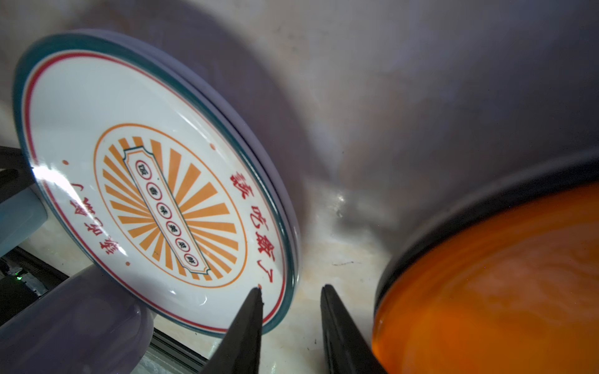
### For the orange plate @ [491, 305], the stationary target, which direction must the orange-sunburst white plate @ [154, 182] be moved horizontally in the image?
right

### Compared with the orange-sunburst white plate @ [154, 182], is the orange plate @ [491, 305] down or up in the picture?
down

